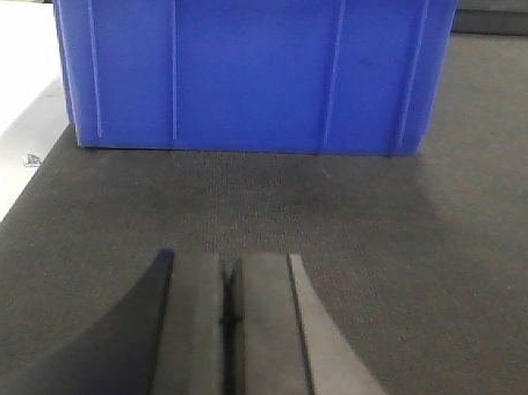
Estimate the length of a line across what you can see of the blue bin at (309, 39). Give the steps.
Real span ≈ 31.7 cm
Edge pixels: (57, 33), (447, 43)
Span in the image = √((447 - 57)² + (43 - 33)²) = 390 px
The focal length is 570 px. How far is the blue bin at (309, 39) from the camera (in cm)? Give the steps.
Distance from the camera = focal length × real span / span in the image = 570 × 31.7 / 390 = 46.3 cm
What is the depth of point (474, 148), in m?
0.551
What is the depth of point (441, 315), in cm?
31.9
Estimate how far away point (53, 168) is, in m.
0.477
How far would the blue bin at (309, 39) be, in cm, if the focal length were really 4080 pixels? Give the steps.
Distance from the camera = focal length × real span / span in the image = 4080 × 31.7 / 390 = 331.6 cm
